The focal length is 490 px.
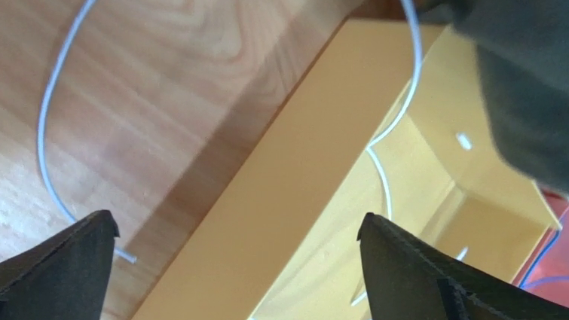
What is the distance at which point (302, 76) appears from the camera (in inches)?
9.47

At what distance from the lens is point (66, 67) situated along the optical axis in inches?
6.75

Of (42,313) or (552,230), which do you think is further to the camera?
(552,230)

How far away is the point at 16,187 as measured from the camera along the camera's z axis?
173 mm

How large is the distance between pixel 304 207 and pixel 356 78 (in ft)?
0.20

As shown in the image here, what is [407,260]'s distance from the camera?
112 mm

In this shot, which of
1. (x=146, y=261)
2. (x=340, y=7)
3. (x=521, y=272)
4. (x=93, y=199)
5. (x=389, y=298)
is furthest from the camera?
(x=521, y=272)

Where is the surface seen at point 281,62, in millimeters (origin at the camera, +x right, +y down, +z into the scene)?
(-2, -45, 231)

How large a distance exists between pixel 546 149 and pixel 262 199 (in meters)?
0.11

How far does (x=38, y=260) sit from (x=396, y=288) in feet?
0.26

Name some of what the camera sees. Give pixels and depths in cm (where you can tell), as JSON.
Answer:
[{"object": "single white cable", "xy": [42, 123]}, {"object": "yellow bin", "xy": [282, 217], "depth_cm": 19.9}]

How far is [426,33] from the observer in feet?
0.66

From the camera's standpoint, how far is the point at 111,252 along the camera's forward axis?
0.14 m

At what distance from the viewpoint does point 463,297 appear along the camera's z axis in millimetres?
87

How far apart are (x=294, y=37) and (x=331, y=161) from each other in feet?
0.22

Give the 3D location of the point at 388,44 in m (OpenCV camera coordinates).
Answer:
(0.044, -0.049, 0.213)

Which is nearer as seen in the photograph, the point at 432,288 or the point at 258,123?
the point at 432,288

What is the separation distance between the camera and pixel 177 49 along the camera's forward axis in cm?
19.7
